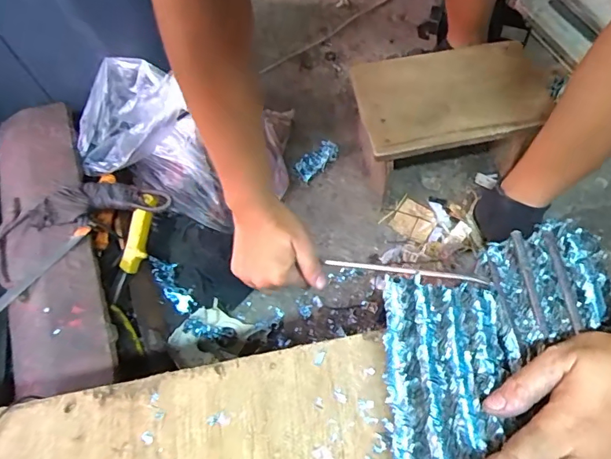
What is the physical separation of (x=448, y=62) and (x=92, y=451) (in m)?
0.689

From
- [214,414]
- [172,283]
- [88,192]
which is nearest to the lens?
[214,414]

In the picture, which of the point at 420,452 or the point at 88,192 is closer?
the point at 420,452

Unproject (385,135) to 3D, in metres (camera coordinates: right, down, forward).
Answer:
(0.114, -0.135, 0.645)

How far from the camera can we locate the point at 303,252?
459mm

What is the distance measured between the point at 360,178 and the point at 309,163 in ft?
0.309

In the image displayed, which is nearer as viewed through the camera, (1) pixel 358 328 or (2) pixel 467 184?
(1) pixel 358 328

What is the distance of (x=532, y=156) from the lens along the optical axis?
579 mm

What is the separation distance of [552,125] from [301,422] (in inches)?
17.64

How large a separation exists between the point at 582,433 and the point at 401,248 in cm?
49.1

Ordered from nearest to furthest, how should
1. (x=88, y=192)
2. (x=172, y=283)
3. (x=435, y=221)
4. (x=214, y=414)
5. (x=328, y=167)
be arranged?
(x=214, y=414) → (x=88, y=192) → (x=172, y=283) → (x=435, y=221) → (x=328, y=167)

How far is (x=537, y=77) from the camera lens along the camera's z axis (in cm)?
69.0

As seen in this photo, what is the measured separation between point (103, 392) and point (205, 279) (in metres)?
0.328

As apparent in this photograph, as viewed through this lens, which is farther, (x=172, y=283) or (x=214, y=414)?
(x=172, y=283)

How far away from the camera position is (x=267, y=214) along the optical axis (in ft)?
1.502

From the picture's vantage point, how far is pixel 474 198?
29.95 inches

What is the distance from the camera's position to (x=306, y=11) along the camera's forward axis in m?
1.099

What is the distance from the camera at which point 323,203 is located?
0.795 meters

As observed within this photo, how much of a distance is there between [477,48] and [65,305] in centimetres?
70.4

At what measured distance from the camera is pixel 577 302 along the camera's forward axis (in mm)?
321

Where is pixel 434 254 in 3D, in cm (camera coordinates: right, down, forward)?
(19.5, 3.8, 67.6)

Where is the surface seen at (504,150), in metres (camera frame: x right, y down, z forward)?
(0.333, -0.131, 0.744)

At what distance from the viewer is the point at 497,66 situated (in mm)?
718
